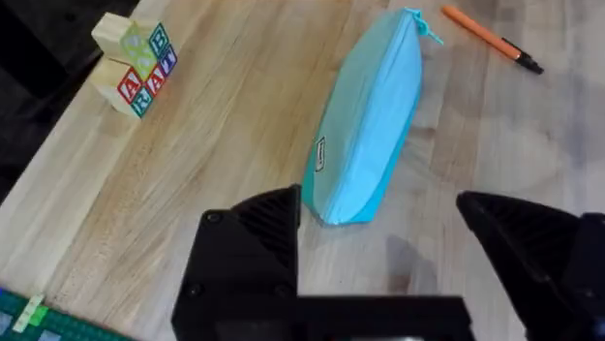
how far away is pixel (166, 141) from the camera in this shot Roughly 38.5 cm from the viewpoint.
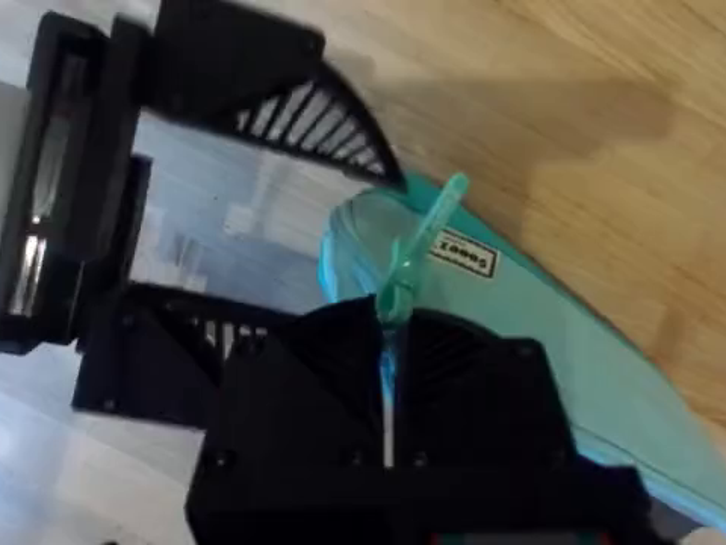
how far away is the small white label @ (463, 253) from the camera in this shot Roughly 23.5 cm from the viewpoint.
